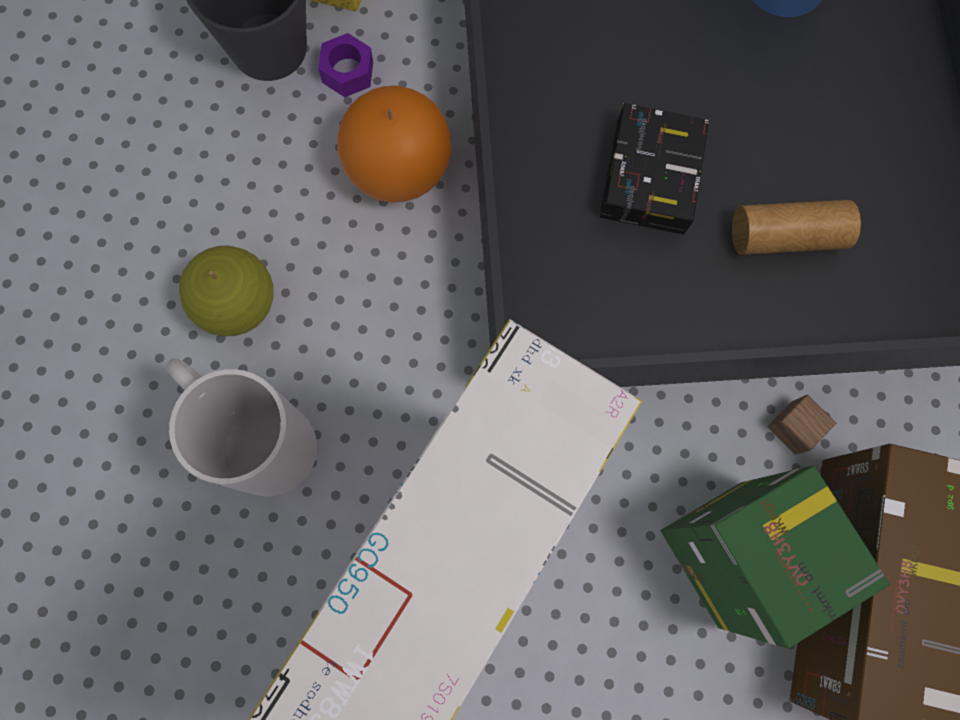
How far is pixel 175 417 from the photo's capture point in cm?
48.0

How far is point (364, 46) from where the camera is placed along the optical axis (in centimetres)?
64.2

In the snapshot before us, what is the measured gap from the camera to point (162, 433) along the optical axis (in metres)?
0.59

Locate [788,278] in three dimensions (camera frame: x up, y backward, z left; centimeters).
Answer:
(6.2, -62.8, -23.5)

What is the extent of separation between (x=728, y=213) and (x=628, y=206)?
0.09m

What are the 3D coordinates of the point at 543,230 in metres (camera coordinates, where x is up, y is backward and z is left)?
(0.099, -0.631, -0.048)

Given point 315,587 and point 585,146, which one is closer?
point 315,587

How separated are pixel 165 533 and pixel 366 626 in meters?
0.34

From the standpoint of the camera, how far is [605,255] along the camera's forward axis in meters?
0.63

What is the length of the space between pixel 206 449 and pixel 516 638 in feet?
0.80

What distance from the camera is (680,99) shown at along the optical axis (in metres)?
0.66

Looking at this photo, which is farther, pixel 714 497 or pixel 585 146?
pixel 585 146

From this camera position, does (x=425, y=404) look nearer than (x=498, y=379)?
No

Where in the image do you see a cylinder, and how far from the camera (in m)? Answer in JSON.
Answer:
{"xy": [796, 227], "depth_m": 0.600}

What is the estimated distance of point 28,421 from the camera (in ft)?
1.93

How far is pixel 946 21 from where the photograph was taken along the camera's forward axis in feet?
2.23

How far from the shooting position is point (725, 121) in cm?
65.7

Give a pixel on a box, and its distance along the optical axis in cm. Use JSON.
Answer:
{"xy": [775, 557], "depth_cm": 46.1}

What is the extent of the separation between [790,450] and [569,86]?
32.9cm
